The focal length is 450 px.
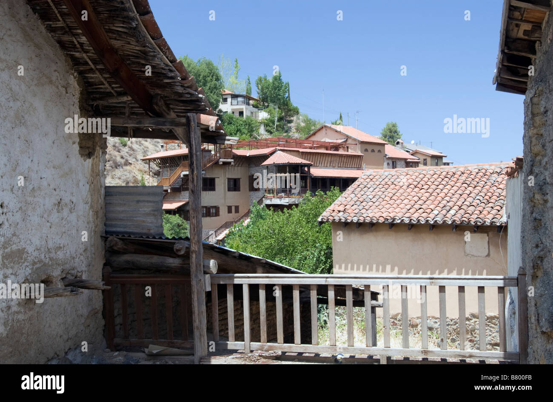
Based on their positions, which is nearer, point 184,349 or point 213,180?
point 184,349

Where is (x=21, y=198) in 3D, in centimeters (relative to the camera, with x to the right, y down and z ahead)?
(-259, -3, 459)

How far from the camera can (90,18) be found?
4.53 m

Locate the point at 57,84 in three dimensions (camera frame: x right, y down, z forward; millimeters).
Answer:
(-2530, -1348, 5242)

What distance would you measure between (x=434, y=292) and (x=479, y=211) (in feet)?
8.55

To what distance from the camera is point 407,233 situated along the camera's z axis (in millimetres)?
13180

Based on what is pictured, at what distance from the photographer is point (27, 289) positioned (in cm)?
462

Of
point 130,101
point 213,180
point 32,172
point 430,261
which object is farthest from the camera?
point 213,180

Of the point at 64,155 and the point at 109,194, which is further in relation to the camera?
the point at 109,194

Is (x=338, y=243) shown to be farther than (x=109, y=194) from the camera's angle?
Yes

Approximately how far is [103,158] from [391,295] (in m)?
9.18

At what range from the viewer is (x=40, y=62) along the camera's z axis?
4918 mm

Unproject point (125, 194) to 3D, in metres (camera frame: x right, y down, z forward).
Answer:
(-2.19, -0.09, 6.59)

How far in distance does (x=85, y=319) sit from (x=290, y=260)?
16063 mm

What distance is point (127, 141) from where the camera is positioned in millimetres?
41500

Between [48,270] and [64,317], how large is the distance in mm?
676

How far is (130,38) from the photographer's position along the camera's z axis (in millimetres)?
4746

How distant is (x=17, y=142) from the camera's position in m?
4.52

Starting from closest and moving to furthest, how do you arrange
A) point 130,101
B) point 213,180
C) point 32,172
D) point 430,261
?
point 32,172 < point 130,101 < point 430,261 < point 213,180

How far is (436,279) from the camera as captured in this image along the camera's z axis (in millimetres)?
4746

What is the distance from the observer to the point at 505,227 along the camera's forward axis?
11711mm

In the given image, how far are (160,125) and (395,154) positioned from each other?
43.1 m
